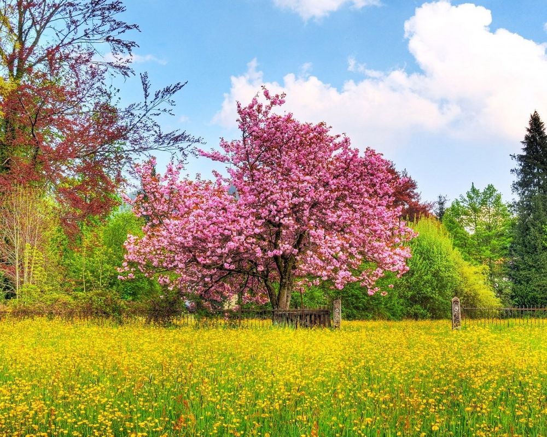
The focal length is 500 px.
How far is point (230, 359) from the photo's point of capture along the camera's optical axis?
1002 centimetres

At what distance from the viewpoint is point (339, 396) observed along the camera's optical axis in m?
6.97

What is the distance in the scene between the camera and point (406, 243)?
33.3 m

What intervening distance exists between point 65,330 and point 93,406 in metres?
10.4

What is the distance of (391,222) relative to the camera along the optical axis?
20.7m

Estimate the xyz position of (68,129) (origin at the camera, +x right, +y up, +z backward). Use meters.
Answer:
(-10.09, 4.38, -24.75)

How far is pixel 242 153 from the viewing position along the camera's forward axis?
20.6 meters

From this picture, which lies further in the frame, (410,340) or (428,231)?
(428,231)

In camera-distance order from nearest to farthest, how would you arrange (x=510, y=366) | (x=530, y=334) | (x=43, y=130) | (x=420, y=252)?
(x=510, y=366)
(x=530, y=334)
(x=43, y=130)
(x=420, y=252)

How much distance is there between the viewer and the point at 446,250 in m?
33.9

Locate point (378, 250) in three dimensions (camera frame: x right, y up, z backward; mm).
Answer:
(4233, -1293, -20312)

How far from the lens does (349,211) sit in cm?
1967

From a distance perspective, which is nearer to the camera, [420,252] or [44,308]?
[44,308]

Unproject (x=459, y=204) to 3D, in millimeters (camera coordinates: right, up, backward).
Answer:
(19729, 1540, -53406)

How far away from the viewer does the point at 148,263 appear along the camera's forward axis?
23.8 metres

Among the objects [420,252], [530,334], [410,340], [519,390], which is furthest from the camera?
[420,252]

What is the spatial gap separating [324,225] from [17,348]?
471 inches

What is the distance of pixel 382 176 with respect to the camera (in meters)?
20.3

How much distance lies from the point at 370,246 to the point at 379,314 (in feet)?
43.1

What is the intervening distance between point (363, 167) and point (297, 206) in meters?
3.13

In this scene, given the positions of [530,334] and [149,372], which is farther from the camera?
[530,334]

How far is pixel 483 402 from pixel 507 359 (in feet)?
12.9

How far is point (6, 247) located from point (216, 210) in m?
13.4
